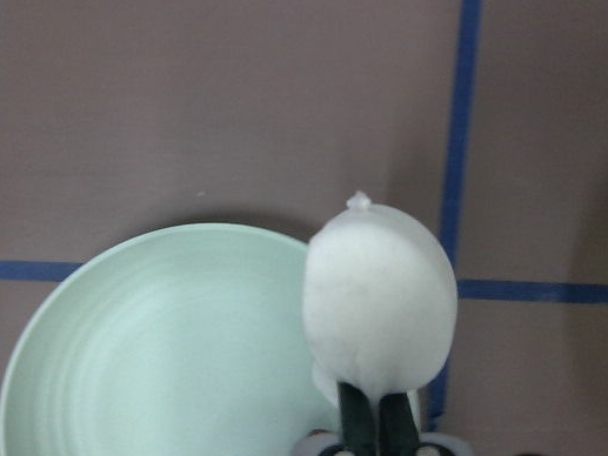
- If I drew a straight line from the point at (106,428) to the point at (41,348), how long would it be? Report lengths in centimeters.
- About 5.4 centimetres
- Say which is more distant from the camera: the point at (400,387) or the point at (427,427).
- The point at (427,427)
- Estimate the camera's range to the point at (49,426). Report lengths in centimeters.
- About 28.1 centimetres
- Quick sanity check: the point at (106,428) more than 50 centimetres out from the camera? True or false?
- False
